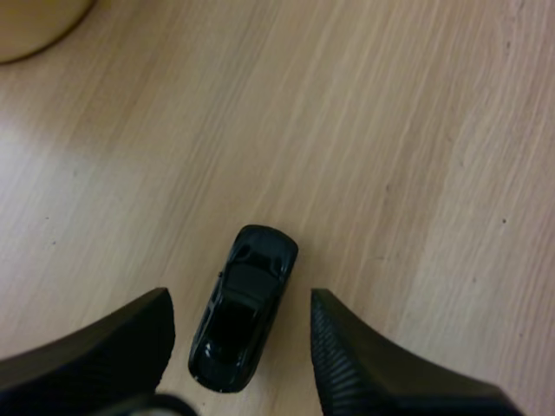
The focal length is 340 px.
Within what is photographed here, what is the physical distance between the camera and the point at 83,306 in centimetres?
16.1

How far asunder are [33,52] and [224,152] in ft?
0.405

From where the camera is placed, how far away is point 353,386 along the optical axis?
0.236 ft

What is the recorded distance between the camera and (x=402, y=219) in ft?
0.510

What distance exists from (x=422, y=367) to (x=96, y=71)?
0.661ft

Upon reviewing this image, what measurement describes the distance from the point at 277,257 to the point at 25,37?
0.160m

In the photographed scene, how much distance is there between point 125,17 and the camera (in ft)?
0.603

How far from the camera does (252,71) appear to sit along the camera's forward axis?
0.173m

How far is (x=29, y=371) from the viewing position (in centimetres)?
6.5

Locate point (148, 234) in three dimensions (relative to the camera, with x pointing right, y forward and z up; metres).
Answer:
(-0.064, 0.164, -0.011)

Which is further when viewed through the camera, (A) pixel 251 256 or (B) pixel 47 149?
(B) pixel 47 149

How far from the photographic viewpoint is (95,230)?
0.547 feet

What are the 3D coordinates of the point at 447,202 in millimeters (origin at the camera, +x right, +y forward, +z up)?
(78, 155, 4)

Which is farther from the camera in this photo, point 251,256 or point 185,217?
point 185,217

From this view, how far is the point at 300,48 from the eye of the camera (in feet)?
0.566

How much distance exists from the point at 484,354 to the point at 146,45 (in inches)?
8.83

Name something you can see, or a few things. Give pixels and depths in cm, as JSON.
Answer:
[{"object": "small black toy car", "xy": [244, 316], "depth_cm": 13.6}]

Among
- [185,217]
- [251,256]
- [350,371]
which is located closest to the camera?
[350,371]
